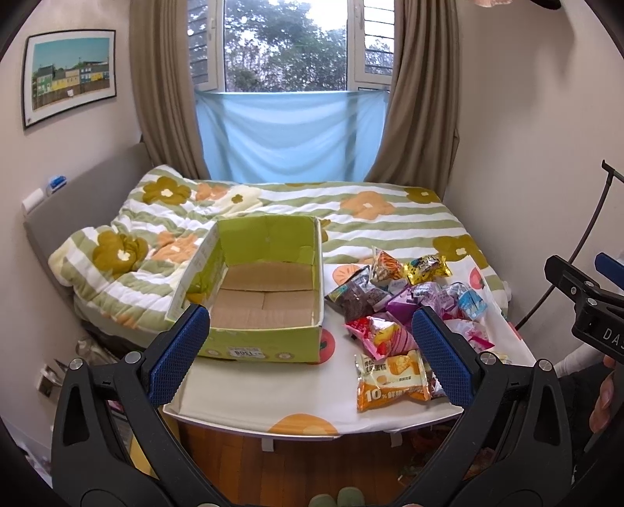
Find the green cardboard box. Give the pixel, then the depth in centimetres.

(256,340), 35.4 centimetres

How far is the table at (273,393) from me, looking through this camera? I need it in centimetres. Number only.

37.1

